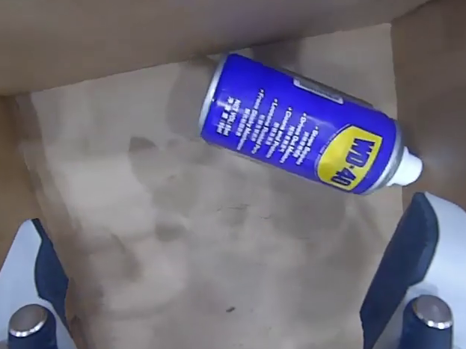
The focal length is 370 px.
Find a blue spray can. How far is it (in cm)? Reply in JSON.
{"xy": [303, 125], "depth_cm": 16.7}
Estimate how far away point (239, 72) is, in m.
0.164
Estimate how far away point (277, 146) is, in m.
0.172
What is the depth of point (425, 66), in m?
0.175
